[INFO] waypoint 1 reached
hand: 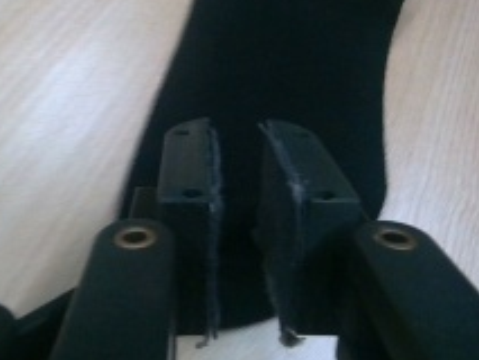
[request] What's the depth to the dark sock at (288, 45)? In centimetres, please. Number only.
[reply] 19.2
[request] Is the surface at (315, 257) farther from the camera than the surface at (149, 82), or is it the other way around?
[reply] surface at (149, 82)
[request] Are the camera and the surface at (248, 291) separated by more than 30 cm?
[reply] No.
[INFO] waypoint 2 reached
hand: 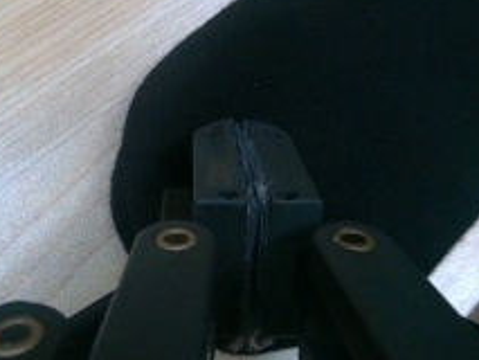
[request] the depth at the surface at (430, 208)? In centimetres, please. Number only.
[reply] 11.9
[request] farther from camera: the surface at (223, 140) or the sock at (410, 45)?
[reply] sock at (410, 45)
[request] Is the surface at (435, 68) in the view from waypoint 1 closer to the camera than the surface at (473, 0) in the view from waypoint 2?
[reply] No.
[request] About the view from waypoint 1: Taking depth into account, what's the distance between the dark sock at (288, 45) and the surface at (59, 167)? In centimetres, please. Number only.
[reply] 10.0
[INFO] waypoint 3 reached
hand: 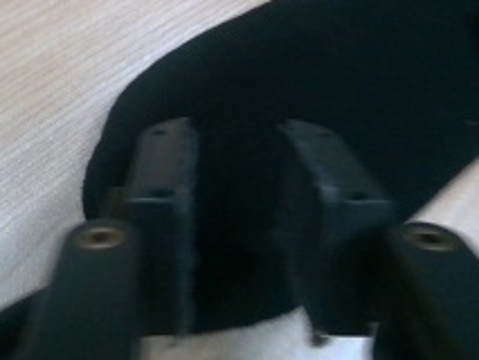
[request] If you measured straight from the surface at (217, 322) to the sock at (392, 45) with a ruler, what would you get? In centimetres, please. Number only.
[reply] 10.9
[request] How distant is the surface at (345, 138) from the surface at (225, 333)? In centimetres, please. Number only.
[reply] 6.3
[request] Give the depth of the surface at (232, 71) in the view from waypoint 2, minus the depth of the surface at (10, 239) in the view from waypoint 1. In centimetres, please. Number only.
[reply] -2.6
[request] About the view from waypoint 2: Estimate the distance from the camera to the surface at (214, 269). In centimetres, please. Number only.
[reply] 6.7
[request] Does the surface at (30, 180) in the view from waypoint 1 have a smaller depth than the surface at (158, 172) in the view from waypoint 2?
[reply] No.
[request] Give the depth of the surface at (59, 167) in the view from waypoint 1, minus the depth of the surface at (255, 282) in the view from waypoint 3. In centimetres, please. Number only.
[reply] 4.2
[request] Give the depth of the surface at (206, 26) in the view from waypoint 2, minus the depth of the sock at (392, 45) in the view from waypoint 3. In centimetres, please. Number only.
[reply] -3.5
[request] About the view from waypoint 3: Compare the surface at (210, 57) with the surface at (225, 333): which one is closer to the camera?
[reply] surface at (225, 333)
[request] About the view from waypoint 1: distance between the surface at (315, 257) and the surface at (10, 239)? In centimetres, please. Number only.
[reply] 9.8
